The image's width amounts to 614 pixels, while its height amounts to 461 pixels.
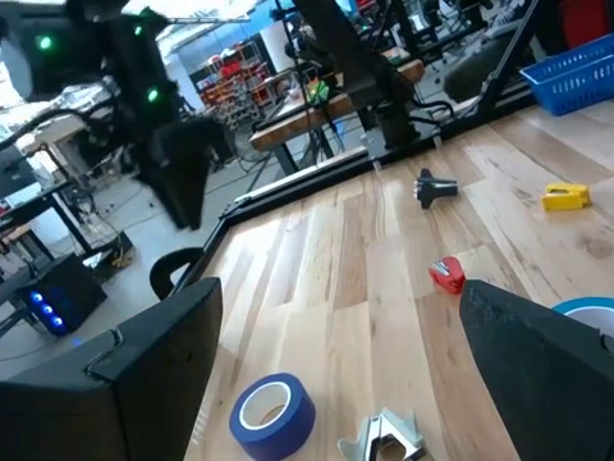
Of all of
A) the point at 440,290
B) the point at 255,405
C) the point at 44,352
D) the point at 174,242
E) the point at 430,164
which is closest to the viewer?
the point at 255,405

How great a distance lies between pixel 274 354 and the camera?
401 millimetres

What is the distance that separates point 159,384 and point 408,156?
697mm

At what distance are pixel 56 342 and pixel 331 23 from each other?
350.4 centimetres

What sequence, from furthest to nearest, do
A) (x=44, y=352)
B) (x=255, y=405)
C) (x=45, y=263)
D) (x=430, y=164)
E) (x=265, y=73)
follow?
(x=265, y=73) → (x=45, y=263) → (x=44, y=352) → (x=430, y=164) → (x=255, y=405)

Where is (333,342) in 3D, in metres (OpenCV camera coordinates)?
(0.024, 0.102, 0.376)

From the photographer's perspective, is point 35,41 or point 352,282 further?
point 352,282

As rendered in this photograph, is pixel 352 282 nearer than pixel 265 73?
Yes

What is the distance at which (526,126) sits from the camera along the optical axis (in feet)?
2.016

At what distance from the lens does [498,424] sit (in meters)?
0.242

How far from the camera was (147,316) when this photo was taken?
0.263 ft

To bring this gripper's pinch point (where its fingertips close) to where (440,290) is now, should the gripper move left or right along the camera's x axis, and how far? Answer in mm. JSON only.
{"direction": "right", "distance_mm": 110}

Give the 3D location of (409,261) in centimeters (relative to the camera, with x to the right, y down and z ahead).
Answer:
(10.8, 3.3, 43.5)

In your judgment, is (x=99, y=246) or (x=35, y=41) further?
(x=99, y=246)

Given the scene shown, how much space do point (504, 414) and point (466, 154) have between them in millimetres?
584

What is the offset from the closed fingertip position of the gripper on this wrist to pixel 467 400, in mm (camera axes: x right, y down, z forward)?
(93, 89, 155)

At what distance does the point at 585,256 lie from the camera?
0.326 meters

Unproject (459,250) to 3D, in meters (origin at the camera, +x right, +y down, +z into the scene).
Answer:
(0.153, 0.020, 0.413)

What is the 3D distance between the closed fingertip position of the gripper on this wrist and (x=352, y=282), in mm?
344

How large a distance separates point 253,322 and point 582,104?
545 mm

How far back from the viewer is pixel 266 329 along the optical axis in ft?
1.456

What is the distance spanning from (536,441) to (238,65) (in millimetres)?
4946

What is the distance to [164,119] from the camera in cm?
38.2

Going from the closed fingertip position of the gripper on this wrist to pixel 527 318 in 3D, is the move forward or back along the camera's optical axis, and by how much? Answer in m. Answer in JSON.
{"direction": "back", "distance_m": 0.027}

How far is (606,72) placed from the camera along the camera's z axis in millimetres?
558

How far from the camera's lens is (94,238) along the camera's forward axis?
4859 millimetres

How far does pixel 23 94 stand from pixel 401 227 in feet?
1.322
